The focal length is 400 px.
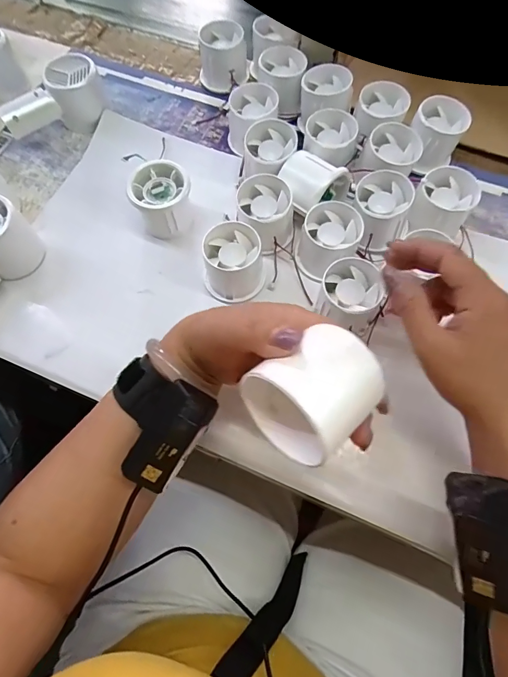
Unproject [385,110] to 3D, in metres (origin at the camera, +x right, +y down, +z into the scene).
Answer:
(0.137, -0.238, 0.414)

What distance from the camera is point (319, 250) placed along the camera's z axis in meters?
0.34

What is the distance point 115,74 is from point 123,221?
22.5 centimetres

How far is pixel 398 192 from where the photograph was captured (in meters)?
0.36

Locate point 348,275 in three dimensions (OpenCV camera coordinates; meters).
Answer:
(0.080, -0.053, 0.337)

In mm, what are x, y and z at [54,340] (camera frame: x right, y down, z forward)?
(-185, 2, 368)

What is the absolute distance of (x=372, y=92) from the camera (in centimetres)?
40.9

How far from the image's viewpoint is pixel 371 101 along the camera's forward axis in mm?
415

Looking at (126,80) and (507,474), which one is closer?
(507,474)

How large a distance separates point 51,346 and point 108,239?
0.12 meters

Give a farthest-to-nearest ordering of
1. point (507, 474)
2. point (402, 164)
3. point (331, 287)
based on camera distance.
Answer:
point (402, 164), point (331, 287), point (507, 474)

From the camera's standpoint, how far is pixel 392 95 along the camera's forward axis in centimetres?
40.7

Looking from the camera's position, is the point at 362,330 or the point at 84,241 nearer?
the point at 362,330

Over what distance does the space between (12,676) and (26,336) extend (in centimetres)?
25.4

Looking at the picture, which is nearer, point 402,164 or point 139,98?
point 402,164

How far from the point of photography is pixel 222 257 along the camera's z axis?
347mm

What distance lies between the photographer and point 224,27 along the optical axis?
17.74 inches

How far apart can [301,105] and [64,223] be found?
0.28 metres

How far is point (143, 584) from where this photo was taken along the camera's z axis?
0.39 metres

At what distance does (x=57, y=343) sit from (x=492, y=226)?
0.44 meters

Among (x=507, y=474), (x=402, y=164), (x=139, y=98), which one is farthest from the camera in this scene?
(x=139, y=98)

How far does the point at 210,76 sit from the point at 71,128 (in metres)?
0.17

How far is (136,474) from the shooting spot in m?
0.25
